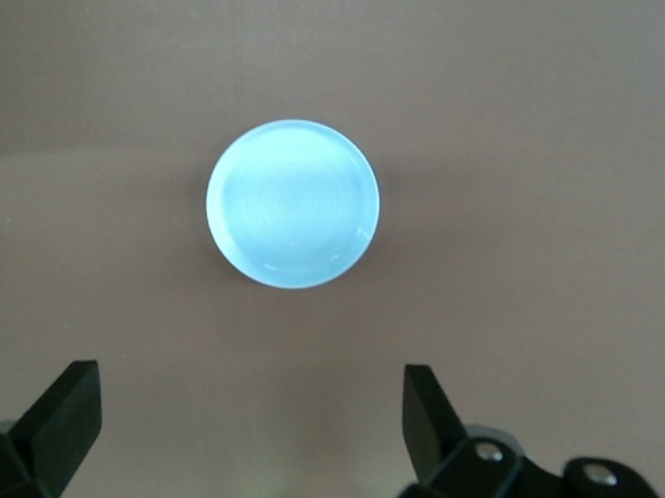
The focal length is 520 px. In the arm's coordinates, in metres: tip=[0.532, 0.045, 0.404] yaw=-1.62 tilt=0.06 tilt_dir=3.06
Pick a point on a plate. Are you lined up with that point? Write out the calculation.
Plate: pixel (293, 199)
Spot straight below the gripper: (278, 178)
Gap right in the picture ~ 0.015 m
Gap up in the picture ~ -0.024 m
Picture right, in the arm's axes = (cos(yaw), sin(yaw)) = (cos(-1.62), sin(-1.62)) = (-0.049, -0.999)
Picture up, in the arm's axes = (-sin(yaw), cos(yaw)) = (0.999, -0.049)
Move = gap right * picture right + gap up * picture up = 0.015 * (-0.049, -0.999) + (-0.024) * (0.999, -0.049) = (-0.025, -0.014) m
Goal = tip + move = (0.532, 0.045) + (-0.025, -0.014) = (0.507, 0.031) m
Length of the move = sqrt((-0.025)**2 + (-0.014)**2) = 0.029 m
Lined up (within 0.02 m)? 0.029 >= 0.02, so no
